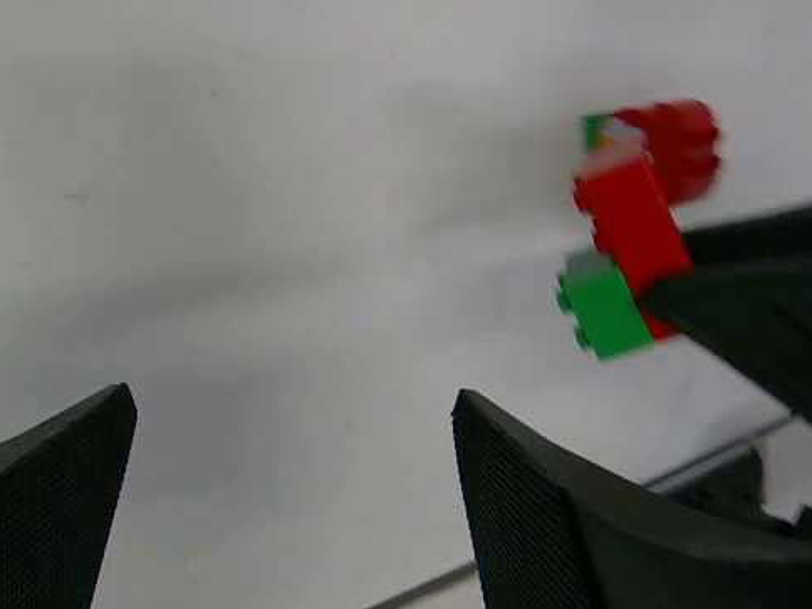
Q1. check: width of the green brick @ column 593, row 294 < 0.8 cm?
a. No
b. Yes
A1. a

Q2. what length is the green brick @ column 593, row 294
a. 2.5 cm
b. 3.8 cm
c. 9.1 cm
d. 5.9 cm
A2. b

